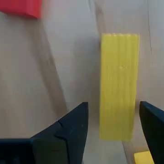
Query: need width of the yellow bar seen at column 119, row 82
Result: 0.023 m
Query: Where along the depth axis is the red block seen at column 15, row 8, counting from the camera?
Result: 0.094 m
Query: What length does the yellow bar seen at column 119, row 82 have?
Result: 0.070 m
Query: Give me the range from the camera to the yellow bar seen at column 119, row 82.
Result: 0.094 m
